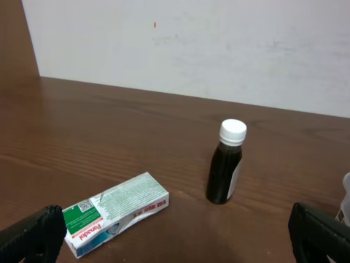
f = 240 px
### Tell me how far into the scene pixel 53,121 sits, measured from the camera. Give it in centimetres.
48

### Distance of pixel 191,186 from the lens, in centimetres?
35

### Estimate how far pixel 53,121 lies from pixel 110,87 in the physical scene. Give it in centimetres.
21

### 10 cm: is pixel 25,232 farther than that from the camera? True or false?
false

